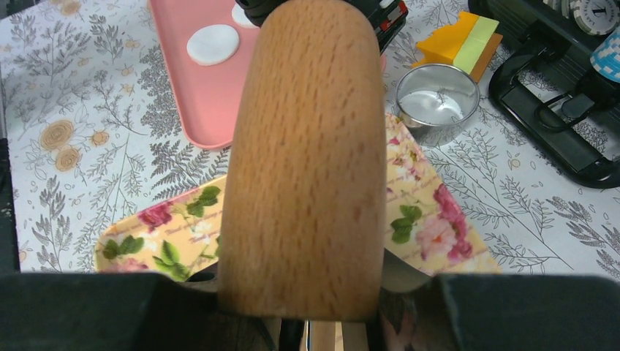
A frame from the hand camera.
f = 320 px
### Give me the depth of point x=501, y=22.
30.6 centimetres

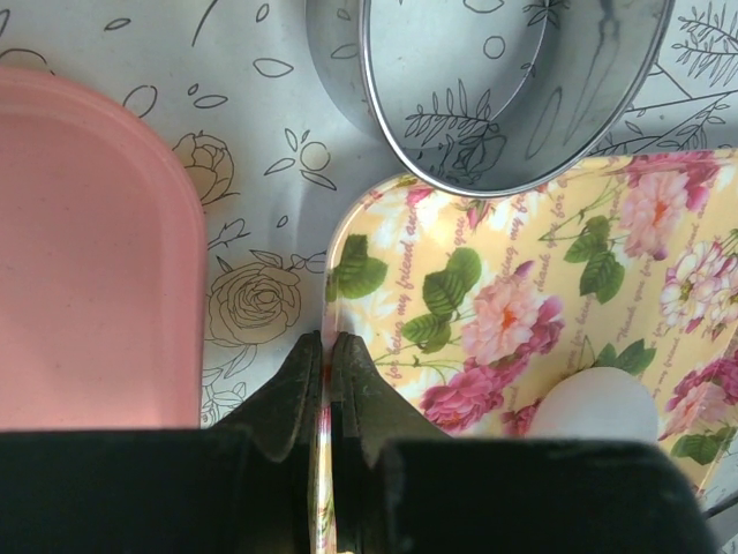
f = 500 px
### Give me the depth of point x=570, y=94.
12.6 centimetres

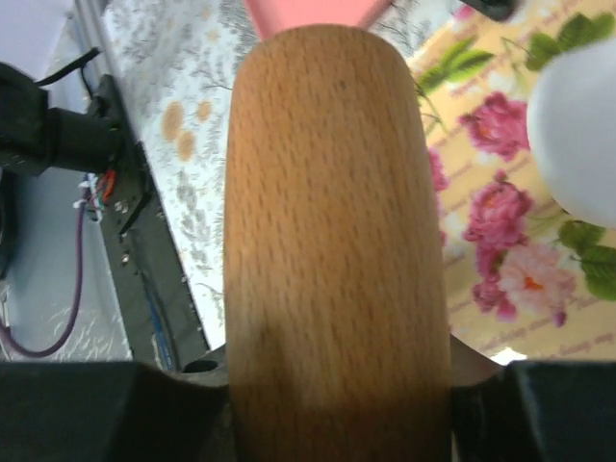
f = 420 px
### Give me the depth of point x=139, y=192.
44.3 centimetres

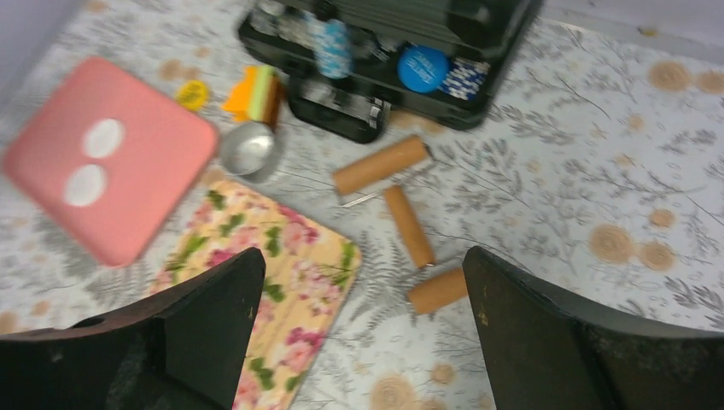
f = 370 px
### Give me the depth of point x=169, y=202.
47.2 centimetres

